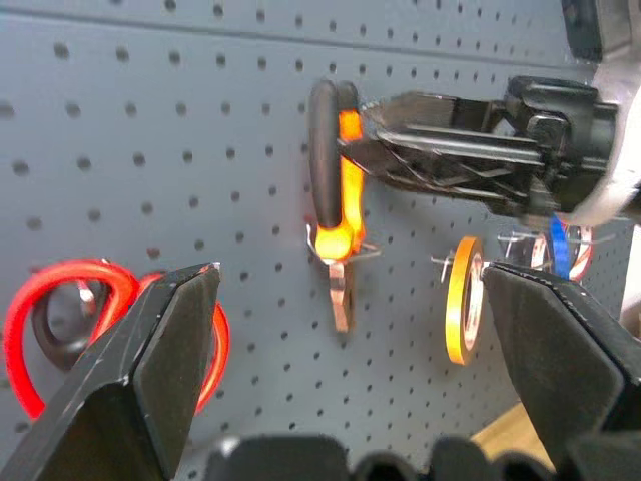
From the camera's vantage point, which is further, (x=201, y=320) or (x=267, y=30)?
(x=267, y=30)

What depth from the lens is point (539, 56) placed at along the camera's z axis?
0.360 meters

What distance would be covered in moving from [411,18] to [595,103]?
16.6 centimetres

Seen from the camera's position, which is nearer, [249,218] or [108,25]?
[108,25]

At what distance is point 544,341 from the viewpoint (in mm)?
81

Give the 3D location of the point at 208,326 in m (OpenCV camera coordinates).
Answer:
(-0.027, 0.021, 0.097)

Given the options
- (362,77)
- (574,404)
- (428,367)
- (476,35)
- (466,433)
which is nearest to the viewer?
(574,404)

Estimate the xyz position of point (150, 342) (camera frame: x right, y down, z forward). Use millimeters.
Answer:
(-30, 17, 69)

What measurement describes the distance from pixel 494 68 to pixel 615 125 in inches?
8.31

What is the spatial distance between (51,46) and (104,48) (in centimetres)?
2.1

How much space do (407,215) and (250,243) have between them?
12.7cm

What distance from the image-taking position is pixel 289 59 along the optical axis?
231mm

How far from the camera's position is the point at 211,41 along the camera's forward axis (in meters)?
0.204

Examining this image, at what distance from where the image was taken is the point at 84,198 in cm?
18.5

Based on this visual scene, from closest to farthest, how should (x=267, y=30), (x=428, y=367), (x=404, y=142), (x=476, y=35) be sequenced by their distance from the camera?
(x=404, y=142), (x=267, y=30), (x=476, y=35), (x=428, y=367)

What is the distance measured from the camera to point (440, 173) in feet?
0.520

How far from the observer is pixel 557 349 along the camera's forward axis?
76mm

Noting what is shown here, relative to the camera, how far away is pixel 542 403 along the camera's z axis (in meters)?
0.081

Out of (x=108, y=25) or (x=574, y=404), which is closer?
(x=574, y=404)

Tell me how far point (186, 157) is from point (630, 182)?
0.198m

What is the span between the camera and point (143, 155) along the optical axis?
7.70 inches

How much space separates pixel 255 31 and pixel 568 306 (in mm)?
207

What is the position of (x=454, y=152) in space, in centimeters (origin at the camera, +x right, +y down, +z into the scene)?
(5.1, -3.4, 15.1)
